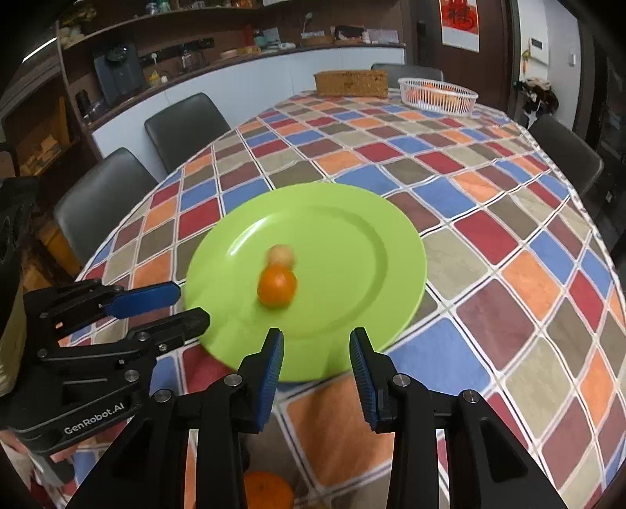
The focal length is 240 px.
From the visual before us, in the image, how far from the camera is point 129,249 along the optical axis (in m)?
0.291

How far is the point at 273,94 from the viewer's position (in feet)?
4.351

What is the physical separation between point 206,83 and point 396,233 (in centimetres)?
125.8

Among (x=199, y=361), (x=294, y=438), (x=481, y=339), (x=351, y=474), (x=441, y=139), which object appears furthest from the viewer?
(x=441, y=139)

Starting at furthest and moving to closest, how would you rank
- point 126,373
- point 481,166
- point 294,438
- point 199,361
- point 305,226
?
1. point 481,166
2. point 305,226
3. point 199,361
4. point 294,438
5. point 126,373

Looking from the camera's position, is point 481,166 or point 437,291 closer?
point 437,291

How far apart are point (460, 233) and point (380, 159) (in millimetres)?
179

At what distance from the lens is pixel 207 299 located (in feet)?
0.635

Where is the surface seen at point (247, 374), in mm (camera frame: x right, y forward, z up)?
(-26, 81, -39)

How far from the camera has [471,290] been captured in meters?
0.180

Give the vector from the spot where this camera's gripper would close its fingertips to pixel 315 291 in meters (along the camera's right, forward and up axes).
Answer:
(-0.002, 0.068, 0.019)

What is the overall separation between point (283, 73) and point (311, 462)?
1.990 metres

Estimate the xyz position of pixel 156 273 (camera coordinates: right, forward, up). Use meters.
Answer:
(-0.195, 0.247, -0.004)

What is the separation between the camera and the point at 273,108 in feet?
2.198

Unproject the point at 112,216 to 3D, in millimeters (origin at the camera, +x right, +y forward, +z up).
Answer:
(-658, 554, 171)

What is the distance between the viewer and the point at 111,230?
1.827 feet

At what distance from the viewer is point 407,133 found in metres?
0.403

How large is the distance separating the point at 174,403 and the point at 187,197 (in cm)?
37.6

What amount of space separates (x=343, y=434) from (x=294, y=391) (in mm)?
46

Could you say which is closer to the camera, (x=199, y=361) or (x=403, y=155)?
(x=199, y=361)

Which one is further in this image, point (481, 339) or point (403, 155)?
point (403, 155)

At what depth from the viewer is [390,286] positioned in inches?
7.06

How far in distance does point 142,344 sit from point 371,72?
0.883m

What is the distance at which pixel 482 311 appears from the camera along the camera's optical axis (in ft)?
0.545

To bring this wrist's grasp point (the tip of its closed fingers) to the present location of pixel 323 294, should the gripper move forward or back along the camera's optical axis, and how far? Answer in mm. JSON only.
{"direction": "forward", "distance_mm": 65}

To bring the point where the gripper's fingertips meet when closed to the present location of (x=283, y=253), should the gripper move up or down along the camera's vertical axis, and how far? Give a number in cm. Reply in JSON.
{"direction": "up", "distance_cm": 5.1}

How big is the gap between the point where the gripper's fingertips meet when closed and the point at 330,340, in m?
0.034
